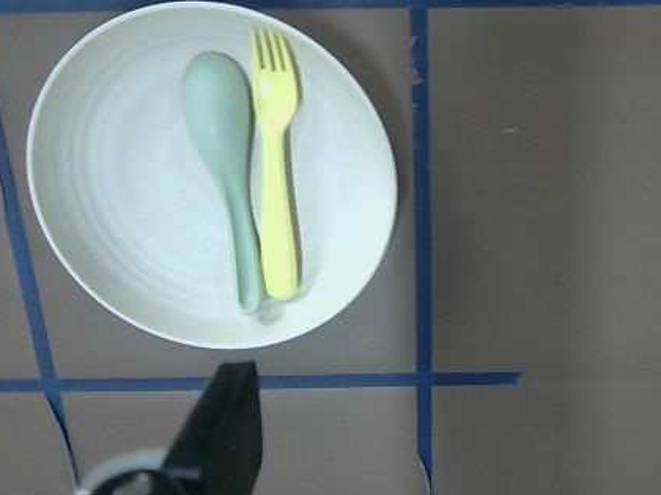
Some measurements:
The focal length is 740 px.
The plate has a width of 202mm.
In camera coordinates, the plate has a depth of 428mm.
